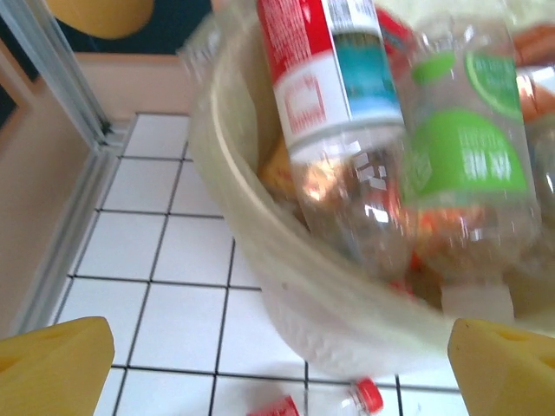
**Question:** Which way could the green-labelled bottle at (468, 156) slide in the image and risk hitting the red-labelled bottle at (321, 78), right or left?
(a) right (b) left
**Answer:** b

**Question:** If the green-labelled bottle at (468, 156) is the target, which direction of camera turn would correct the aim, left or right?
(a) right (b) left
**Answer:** a

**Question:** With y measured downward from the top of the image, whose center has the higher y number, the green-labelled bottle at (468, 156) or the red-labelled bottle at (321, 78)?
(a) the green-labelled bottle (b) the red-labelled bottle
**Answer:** a

